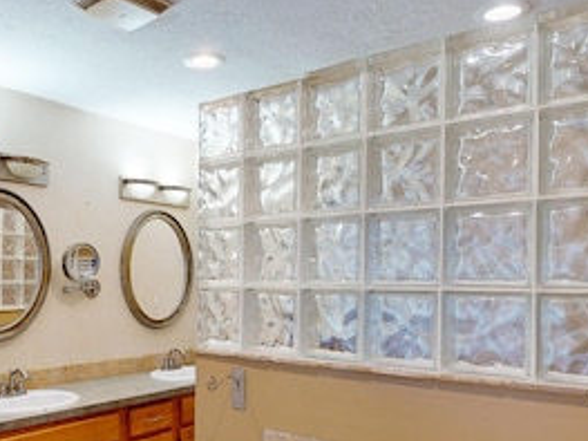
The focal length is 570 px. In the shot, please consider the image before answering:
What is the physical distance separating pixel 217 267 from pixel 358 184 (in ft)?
1.90

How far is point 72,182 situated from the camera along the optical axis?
300cm

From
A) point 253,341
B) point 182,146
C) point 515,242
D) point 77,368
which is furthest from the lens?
point 182,146

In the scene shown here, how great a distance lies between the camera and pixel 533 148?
1595 millimetres

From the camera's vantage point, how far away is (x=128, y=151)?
3.37 m

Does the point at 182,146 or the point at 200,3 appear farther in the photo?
the point at 182,146

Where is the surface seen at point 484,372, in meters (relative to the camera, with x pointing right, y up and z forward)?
(0.48, -0.41, 1.58)

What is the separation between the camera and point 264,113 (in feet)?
6.71

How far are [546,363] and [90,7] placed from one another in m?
1.70

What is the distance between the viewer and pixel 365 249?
177 centimetres

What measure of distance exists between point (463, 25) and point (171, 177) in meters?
2.02

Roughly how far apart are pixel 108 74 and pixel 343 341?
1.64 metres

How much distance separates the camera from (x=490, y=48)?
1714mm

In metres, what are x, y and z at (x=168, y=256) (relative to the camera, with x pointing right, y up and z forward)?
(-0.82, -0.24, 3.62)

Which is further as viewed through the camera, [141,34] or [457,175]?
[141,34]

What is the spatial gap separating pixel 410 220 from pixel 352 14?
0.79 meters

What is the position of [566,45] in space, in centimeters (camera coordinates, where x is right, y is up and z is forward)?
(64, 41, 162)

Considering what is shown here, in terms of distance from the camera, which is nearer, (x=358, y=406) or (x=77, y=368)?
(x=358, y=406)

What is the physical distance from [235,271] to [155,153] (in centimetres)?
181

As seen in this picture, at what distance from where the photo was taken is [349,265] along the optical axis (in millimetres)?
1804

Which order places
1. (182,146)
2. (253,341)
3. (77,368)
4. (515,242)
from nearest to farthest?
(515,242), (253,341), (77,368), (182,146)

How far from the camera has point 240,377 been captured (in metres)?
1.92

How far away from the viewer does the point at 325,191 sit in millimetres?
1882
